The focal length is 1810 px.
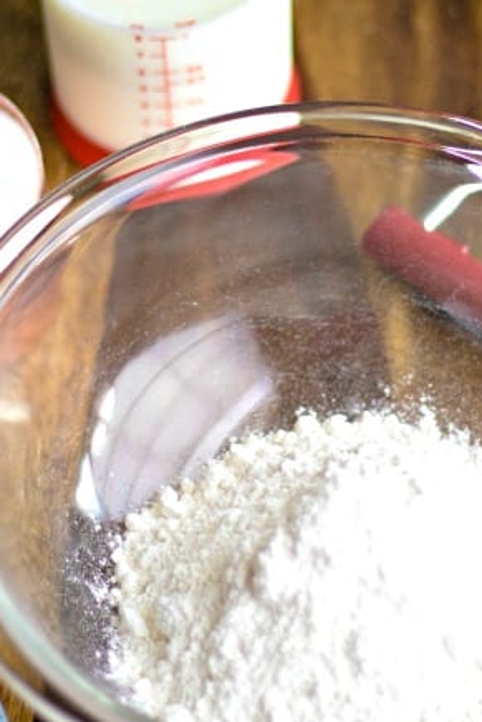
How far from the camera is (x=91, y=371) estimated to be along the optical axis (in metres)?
0.76

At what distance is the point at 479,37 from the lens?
921mm

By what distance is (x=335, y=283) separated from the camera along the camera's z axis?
0.79 metres

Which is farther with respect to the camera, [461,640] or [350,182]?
[350,182]

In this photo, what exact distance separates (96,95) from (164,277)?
4.6 inches

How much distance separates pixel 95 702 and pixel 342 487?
143 millimetres

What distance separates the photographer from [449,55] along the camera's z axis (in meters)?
0.91

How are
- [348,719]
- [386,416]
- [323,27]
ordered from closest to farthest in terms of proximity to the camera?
[348,719] < [386,416] < [323,27]

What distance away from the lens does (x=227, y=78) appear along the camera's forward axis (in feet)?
2.72

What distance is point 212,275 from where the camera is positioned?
0.78 metres

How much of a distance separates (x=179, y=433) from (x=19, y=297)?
3.6 inches

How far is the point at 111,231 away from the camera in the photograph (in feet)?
2.49

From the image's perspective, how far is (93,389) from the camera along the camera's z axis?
0.76 m

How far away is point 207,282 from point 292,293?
37 mm

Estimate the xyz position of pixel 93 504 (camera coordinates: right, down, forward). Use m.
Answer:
(-0.06, 0.06, 0.74)

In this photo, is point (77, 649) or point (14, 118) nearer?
point (77, 649)

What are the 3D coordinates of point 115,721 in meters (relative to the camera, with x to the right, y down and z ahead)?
(-0.04, 0.12, 0.59)

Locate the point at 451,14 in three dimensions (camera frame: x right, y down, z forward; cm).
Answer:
(11, -18, 93)

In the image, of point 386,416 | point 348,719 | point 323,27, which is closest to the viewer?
point 348,719

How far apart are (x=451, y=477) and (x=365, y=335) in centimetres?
9

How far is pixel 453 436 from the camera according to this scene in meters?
0.75

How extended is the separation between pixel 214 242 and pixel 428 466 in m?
0.14

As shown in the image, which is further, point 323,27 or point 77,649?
point 323,27
